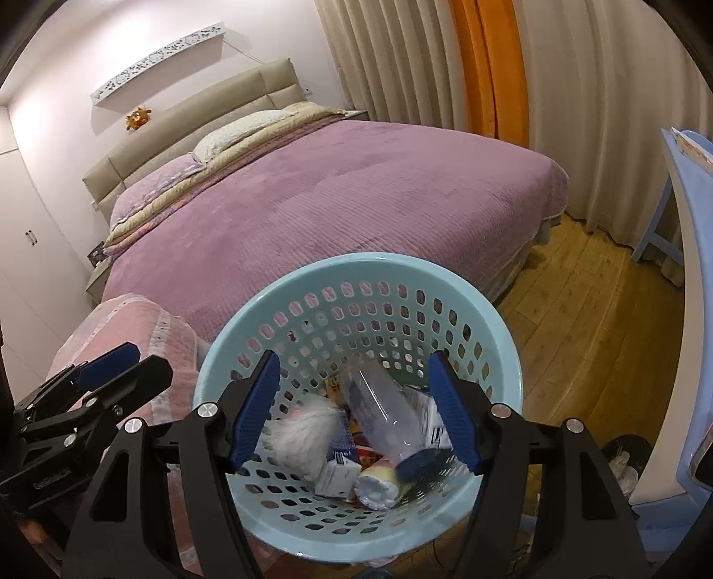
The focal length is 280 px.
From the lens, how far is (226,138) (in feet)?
4.40

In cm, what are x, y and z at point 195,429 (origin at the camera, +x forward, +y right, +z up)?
(6.6, -4.9, -4.3)

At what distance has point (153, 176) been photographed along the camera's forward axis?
1236mm

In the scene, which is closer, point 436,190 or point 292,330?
point 292,330

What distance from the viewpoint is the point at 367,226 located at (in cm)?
61.6

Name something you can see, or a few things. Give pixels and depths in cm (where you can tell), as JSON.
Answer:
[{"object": "clear plastic bottle", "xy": [383, 414]}, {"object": "round wastebasket", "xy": [312, 312], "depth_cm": 30.6}, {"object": "white fluffy wad", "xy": [308, 428], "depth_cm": 25.9}, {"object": "purple-covered bed", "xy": [357, 201], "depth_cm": 70.9}]

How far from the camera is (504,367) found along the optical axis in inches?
6.37

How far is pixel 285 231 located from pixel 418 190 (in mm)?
366

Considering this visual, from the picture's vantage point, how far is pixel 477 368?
0.21 m

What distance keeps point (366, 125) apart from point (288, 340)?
1.36 m

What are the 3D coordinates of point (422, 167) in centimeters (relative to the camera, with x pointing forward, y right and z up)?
(77.0, 20.6, 37.5)

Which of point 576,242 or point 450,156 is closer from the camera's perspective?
point 450,156

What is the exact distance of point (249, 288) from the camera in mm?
571

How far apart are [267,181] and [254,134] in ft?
2.12

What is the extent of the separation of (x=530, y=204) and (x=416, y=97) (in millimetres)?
1319

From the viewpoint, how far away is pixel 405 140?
3.232ft

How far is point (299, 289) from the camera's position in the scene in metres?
0.28

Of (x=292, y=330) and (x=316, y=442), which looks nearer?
(x=316, y=442)
